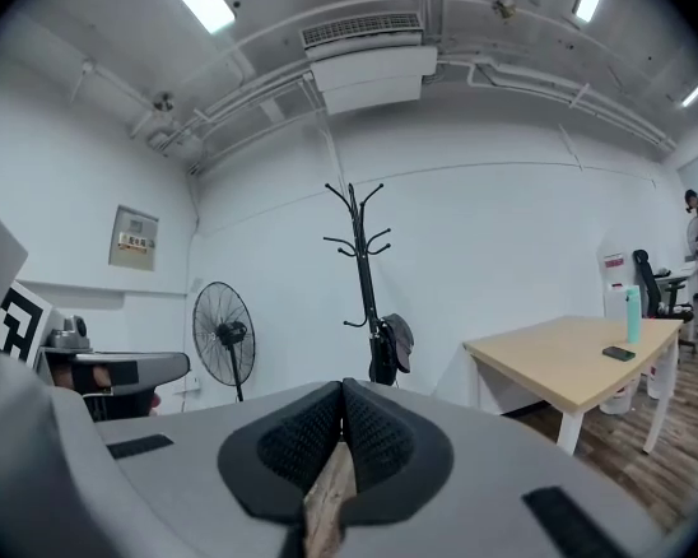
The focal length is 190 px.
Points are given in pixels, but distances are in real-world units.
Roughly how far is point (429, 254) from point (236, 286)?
1853 mm

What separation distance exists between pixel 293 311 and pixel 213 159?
7.557ft

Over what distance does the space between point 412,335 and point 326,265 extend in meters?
0.963

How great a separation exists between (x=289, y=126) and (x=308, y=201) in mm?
1136

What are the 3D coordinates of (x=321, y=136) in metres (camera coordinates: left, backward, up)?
(0.279, -1.843, 1.550)

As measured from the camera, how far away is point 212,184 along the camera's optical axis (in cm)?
206.9

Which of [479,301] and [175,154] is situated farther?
[175,154]

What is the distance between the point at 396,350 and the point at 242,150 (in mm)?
2798

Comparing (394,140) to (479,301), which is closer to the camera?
(479,301)

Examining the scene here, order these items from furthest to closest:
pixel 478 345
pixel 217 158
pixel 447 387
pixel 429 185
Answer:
pixel 217 158 > pixel 429 185 > pixel 447 387 > pixel 478 345

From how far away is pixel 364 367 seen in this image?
148.5 cm

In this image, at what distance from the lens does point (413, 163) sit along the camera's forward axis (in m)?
1.634

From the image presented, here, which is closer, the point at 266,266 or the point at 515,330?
the point at 515,330

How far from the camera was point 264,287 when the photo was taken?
68.67 inches

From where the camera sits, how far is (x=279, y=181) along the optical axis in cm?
186.1

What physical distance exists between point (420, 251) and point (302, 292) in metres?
1.056

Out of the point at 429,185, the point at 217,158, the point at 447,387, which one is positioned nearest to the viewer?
the point at 447,387

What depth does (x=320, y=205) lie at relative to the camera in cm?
174.2

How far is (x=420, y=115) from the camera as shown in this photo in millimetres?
1686

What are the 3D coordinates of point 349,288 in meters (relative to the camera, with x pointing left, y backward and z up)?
(-0.006, -1.596, -0.079)

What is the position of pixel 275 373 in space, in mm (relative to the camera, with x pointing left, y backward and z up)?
(676, -1618, -885)

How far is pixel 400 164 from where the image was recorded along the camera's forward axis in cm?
165.4

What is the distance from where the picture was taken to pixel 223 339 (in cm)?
134.0
